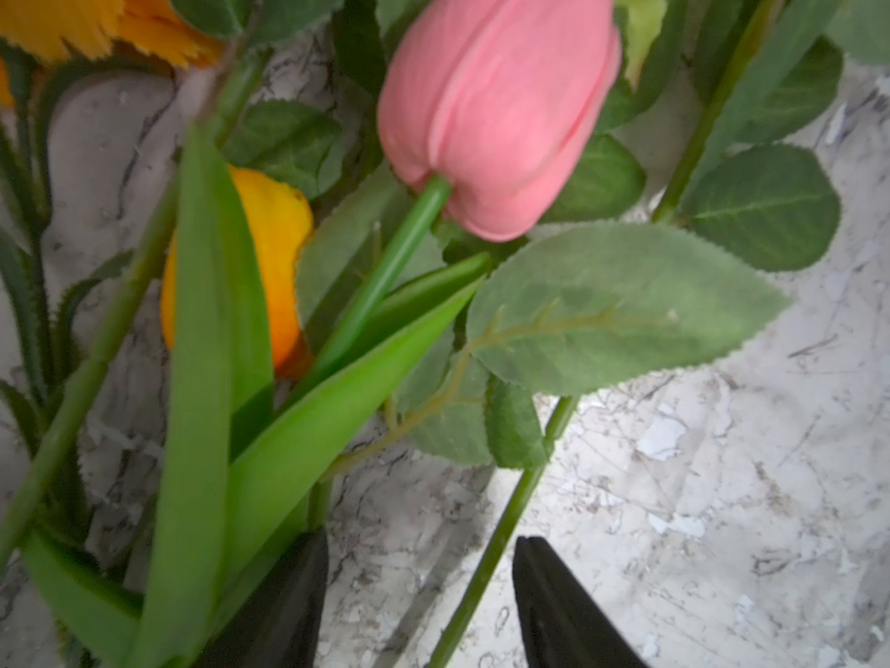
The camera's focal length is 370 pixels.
**How far forward along the gripper's pointing direction does the pink tulip bud sit relative to the gripper's fingertips? Answer in a sentence.**
Along the tool axis, the pink tulip bud sits beyond the tool tip by 0.2 in.

**how far in front of the tool tip is the orange tulip, along the approach
Answer in a sentence.**
Only counting the approach direction, the orange tulip is forward of the fingertip plane by 0.6 in.

**How far does the orange tulip sit to either side of the jaws? Answer in a sentence.**
To be in line with the orange tulip, the fingertips should slide 1.2 in to the left.

**what correction lines the end effector up with the pink tulip bud? horizontal and vertical
Answer in a sentence.**
Along its own axes, the gripper should go toward the pink tulip bud by 0.5 in to the right and 3.6 in up.

